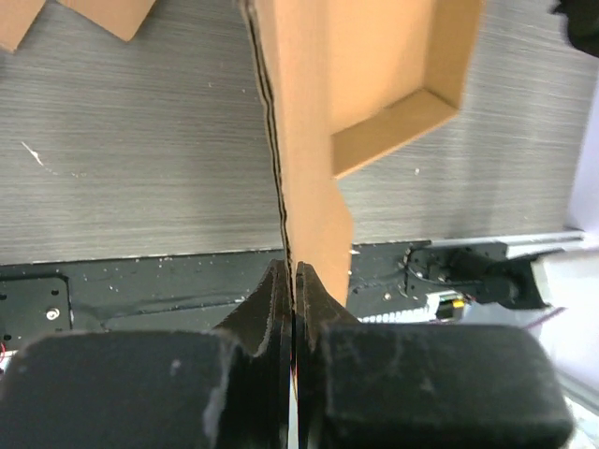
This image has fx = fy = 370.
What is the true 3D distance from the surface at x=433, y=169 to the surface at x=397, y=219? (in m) 0.085 m
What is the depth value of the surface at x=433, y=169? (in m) 0.499 m
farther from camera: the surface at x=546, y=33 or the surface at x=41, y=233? the surface at x=546, y=33
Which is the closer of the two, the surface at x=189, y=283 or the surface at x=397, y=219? the surface at x=189, y=283
